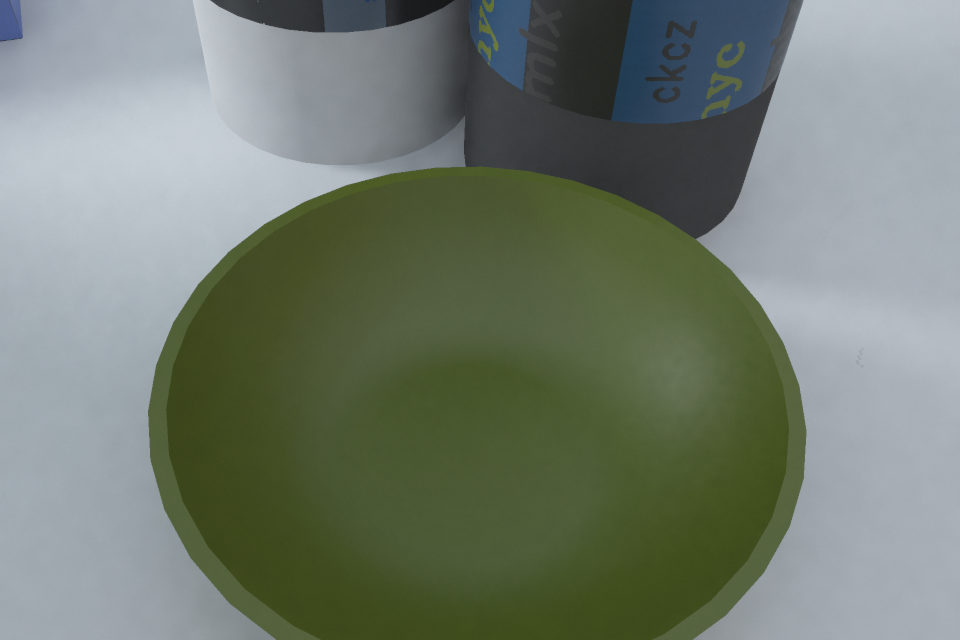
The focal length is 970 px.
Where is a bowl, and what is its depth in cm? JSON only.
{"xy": [476, 418], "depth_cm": 20.0}
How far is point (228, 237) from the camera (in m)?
0.238
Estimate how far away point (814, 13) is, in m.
0.318
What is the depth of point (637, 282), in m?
0.206
